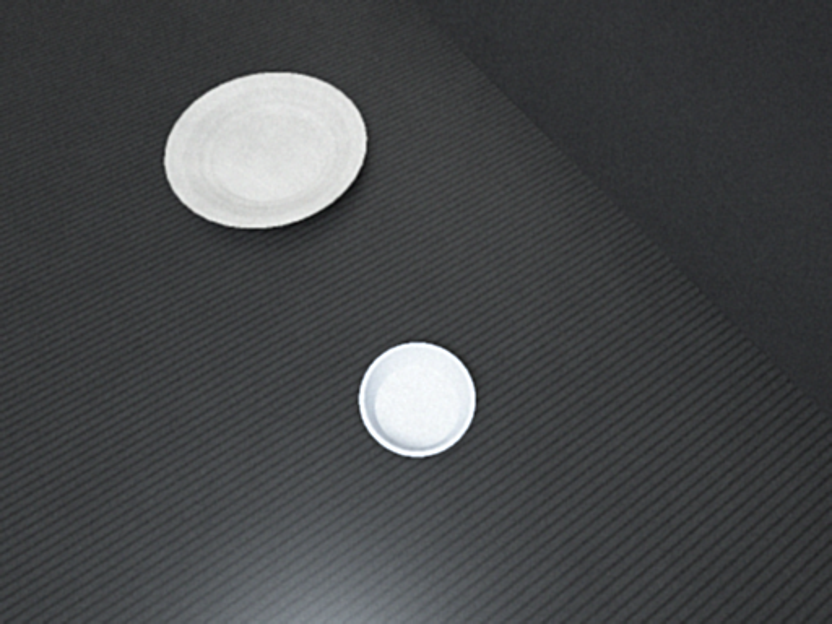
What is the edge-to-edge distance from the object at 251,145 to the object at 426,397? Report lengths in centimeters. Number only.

17.6

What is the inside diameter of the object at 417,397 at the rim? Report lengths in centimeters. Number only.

9.3

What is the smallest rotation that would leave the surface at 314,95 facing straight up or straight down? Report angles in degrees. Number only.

23

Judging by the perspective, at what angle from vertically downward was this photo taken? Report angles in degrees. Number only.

24

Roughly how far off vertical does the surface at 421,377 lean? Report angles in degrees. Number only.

90

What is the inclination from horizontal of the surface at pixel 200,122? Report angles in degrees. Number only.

23

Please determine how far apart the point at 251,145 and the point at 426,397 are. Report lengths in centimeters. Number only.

36.0

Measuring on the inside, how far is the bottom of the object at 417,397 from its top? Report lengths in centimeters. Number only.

2.8

